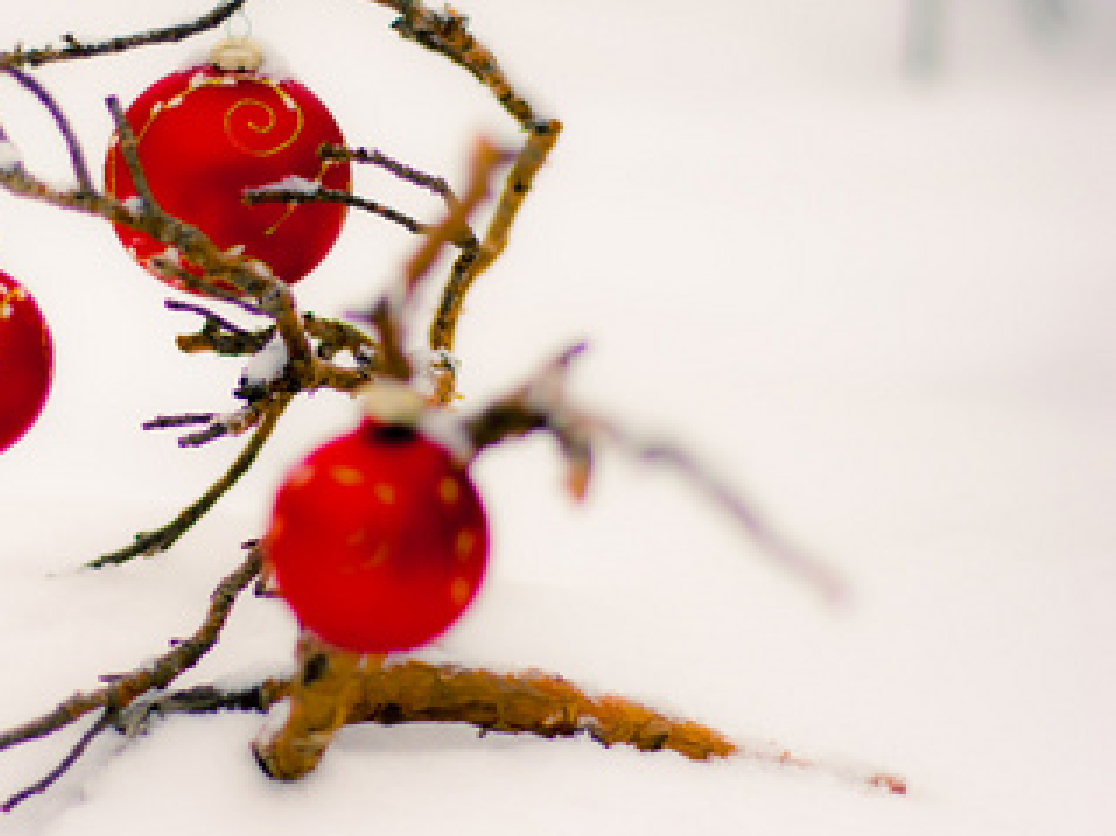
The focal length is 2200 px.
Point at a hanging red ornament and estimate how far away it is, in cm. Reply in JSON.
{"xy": [379, 540], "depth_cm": 54.7}
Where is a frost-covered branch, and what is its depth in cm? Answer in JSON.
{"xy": [89, 697], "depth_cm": 64.4}
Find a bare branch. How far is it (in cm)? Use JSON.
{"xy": [404, 5], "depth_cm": 65.1}
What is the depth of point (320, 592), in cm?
55.8
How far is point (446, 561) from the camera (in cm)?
55.3
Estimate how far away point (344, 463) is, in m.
0.557
